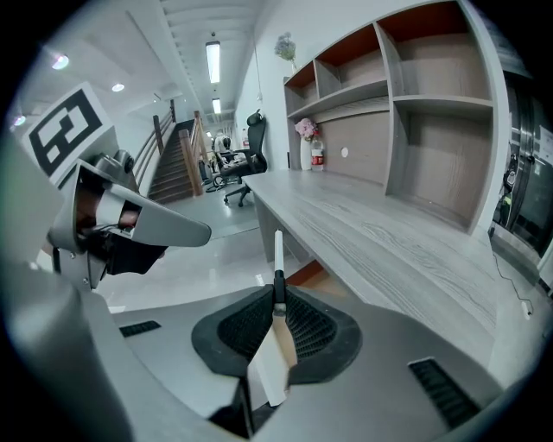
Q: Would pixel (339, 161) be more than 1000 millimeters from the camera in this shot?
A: No
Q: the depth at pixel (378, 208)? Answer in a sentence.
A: I'd estimate 252 millimeters.
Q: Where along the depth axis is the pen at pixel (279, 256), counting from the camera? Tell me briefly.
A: Around 136 millimeters.
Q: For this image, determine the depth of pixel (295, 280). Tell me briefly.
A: Depth: 258 millimeters.
